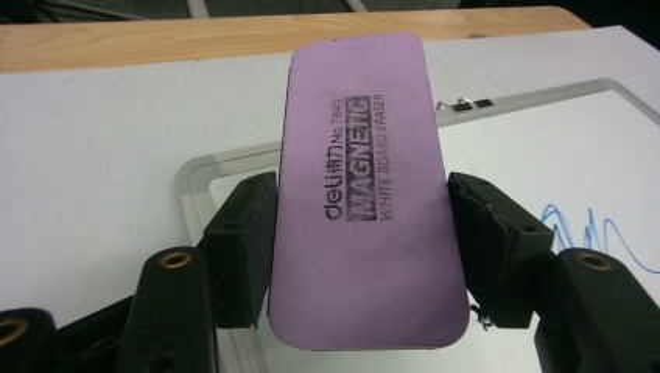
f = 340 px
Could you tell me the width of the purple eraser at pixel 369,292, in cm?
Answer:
Approx. 4.8 centimetres.
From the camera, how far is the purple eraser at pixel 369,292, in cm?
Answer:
Approx. 8.6 centimetres.
